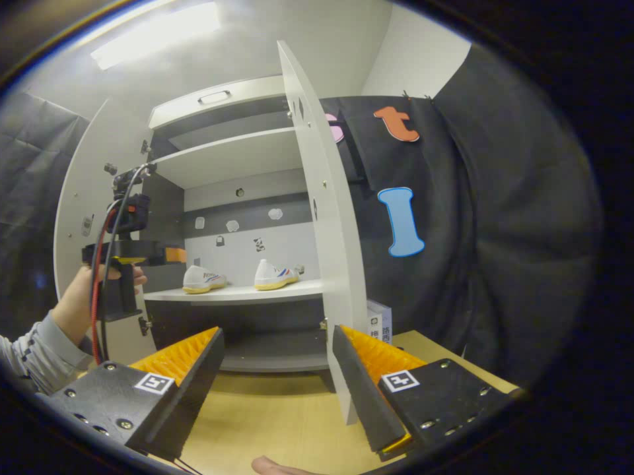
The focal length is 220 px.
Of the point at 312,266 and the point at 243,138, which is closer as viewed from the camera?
the point at 243,138

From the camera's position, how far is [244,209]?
0.751 metres

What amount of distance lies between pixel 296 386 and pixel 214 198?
31.84 inches

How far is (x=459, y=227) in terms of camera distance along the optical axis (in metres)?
0.837

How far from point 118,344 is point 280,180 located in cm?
80.2

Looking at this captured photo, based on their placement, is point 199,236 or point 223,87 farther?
point 199,236

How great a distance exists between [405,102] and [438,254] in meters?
0.972

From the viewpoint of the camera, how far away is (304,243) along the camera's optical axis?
75.7 centimetres

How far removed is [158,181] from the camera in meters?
0.564

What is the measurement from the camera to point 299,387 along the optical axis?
1.552ft

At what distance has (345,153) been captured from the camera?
89.8cm

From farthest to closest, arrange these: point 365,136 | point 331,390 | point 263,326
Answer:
point 365,136 → point 263,326 → point 331,390

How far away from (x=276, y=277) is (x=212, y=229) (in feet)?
1.380

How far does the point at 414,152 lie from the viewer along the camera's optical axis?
34.56 inches

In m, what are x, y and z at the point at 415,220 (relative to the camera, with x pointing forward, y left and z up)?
(0.842, -0.428, 0.085)

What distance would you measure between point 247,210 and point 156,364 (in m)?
0.732

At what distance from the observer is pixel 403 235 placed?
83.7cm

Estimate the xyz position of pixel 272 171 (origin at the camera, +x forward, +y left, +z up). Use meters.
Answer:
(0.772, 0.164, 0.293)

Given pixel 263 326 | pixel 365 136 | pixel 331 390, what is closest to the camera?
pixel 331 390

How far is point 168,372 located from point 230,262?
0.710 metres

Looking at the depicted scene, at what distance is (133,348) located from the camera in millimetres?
315

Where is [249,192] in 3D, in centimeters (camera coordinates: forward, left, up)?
(75.6, 25.1, 19.7)
